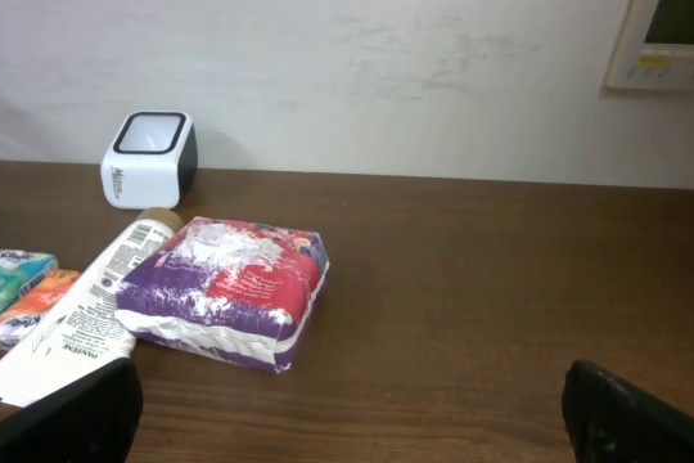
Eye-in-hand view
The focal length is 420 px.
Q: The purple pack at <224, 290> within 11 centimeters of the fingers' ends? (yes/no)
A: no
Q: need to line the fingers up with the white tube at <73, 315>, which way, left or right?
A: Hmm, left.
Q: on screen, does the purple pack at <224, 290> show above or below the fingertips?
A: In the picture, the purple pack at <224, 290> is above the fingertips.
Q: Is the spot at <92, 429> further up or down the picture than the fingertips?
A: The spot at <92, 429> is further down in the picture.
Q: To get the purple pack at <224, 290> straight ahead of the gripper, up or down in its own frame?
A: Go down.
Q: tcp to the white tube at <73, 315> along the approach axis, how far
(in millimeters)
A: Around 164 millimeters to go.
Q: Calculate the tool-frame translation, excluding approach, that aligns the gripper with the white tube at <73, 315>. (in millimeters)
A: Move the gripper 191 millimeters to the left and 103 millimeters down.
